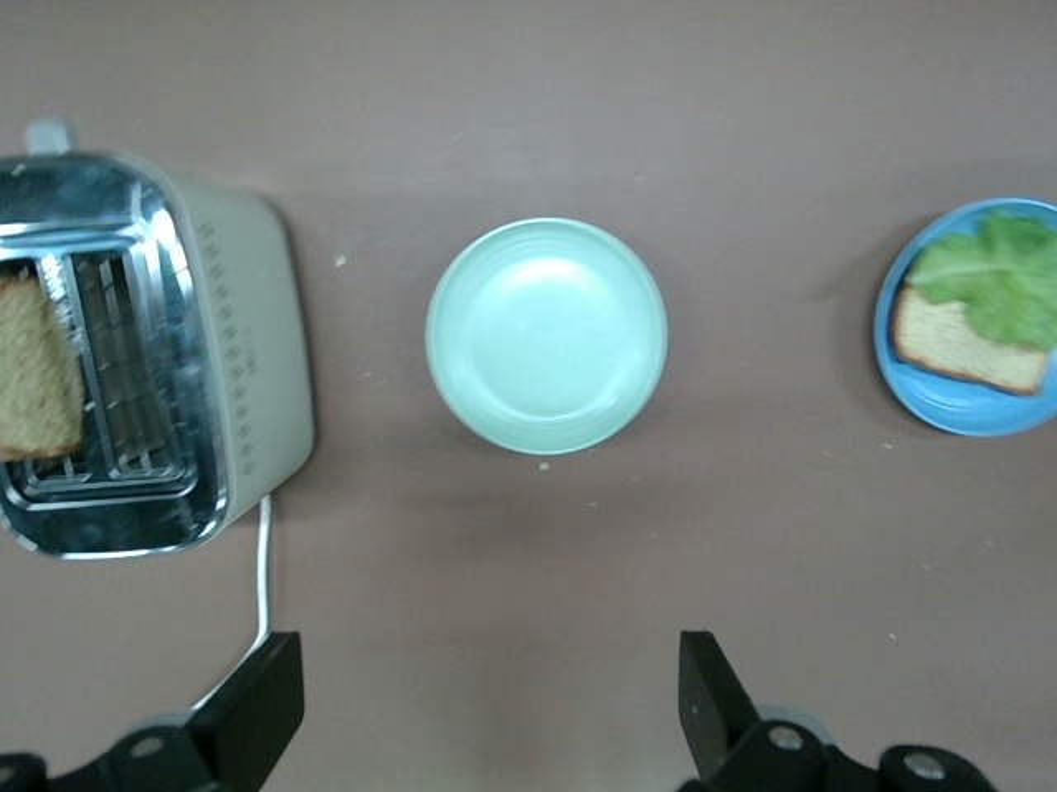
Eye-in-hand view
Question: The toaster gets reached by a sideways scan starting at the image centre if the scan goes which way, left or right?
Answer: left

Question: Suppose the lettuce is moved to where the toaster now sits. Which way does it go in the image, right or left?
Answer: left

Question: Taking x to grow rightward, would the offset dx = x_centre - x_object for the lettuce be negative or positive?
Answer: negative

